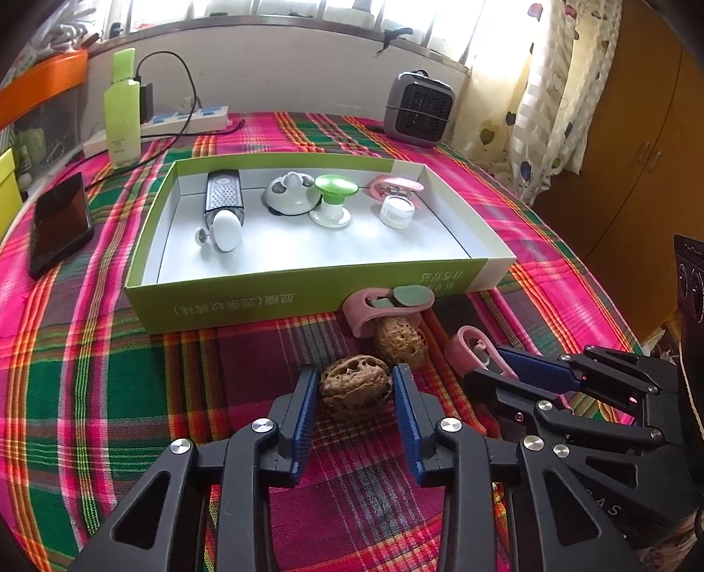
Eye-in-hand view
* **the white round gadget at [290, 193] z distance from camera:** 20.2 centimetres.
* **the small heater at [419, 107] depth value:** 39.5 centimetres.
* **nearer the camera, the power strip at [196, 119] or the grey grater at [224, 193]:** The grey grater.
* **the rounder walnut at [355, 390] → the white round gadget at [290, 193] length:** 15.7 centimetres.
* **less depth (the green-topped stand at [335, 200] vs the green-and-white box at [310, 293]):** The green-and-white box.
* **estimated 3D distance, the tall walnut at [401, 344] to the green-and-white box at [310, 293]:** 5.0 centimetres.
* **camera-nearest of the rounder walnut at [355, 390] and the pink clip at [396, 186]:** The rounder walnut.
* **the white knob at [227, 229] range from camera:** 15.8 centimetres.
